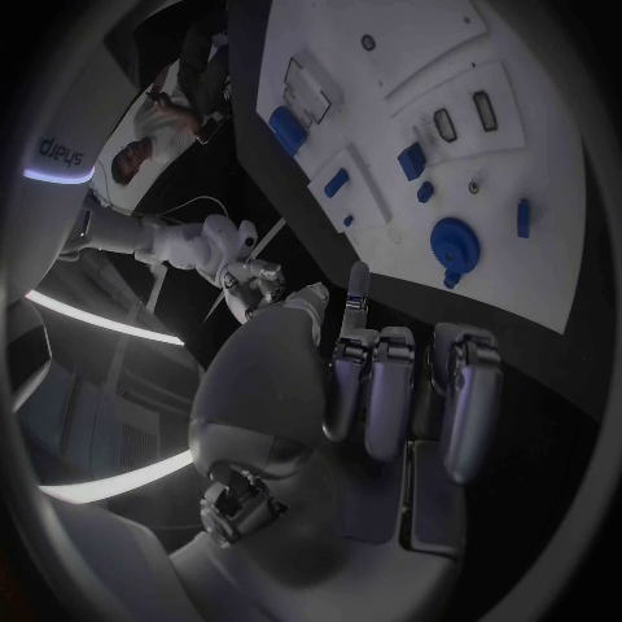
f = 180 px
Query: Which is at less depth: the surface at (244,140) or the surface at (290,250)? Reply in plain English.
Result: That would be the surface at (244,140).
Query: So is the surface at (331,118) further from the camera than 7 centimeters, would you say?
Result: Yes
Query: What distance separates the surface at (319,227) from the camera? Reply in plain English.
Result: 50.9 centimeters from the camera.
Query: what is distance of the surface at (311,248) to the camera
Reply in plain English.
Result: That's 67.7 centimeters.
